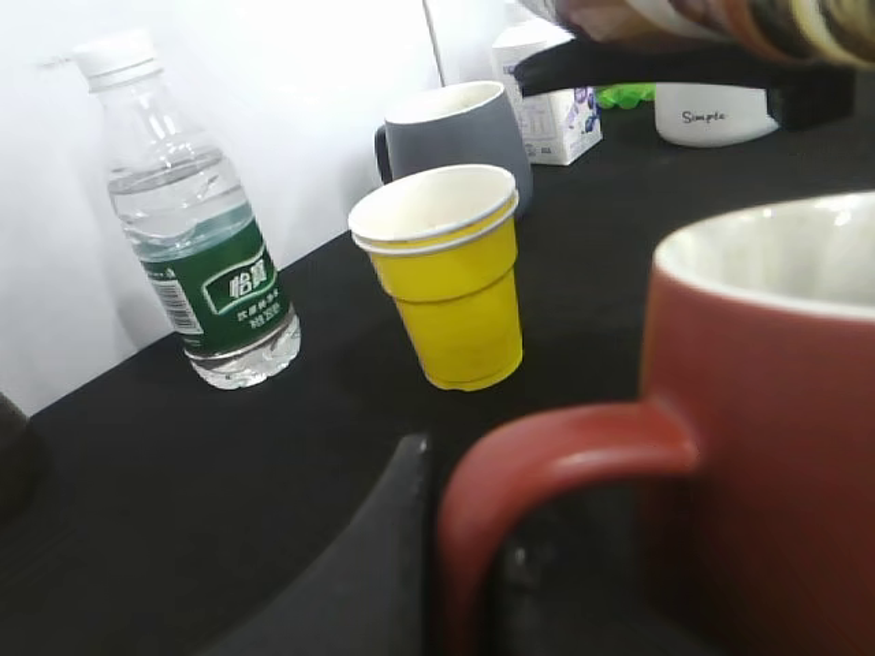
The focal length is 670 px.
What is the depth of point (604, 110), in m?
0.598
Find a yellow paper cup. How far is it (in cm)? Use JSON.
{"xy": [445, 274], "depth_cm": 26.6}
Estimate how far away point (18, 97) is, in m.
0.348
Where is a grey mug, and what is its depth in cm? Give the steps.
Location: (458, 137)
Endpoints: (385, 118), (526, 153)
Size in pixels = √((526 - 385)² + (153 - 118)²) = 145 px
Physical size ≈ 9.3 cm
Depth = focal length × physical size / size in pixels = 670 × 9.3 / 145 = 43.0 cm
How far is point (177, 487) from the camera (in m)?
0.288
